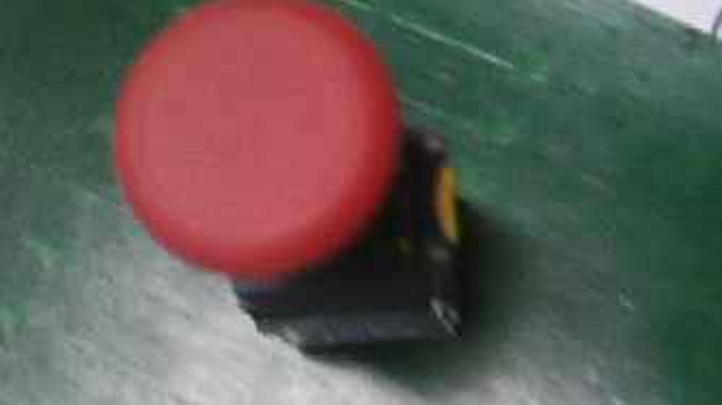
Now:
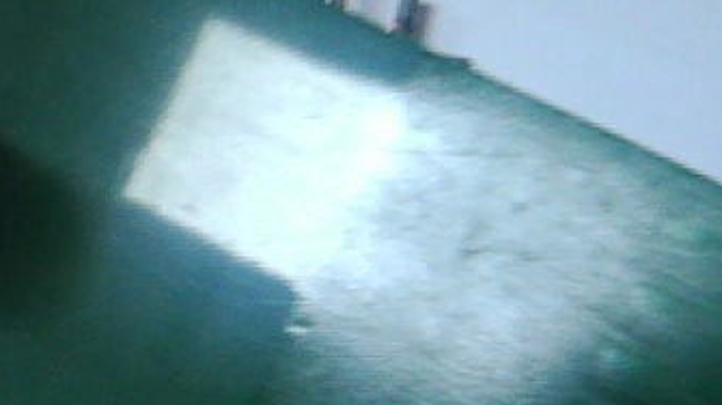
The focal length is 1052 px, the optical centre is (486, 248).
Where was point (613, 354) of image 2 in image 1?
out of view
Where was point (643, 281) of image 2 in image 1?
out of view
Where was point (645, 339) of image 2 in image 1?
out of view
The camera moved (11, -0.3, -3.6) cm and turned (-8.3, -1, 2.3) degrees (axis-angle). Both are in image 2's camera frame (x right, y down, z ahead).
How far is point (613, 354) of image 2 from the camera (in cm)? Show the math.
In image 1: out of view, so can't triangulate
Estimated depth ≈ 21.0 cm
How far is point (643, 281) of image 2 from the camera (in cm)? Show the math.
In image 1: out of view, so can't triangulate
Estimated depth ≈ 21.1 cm
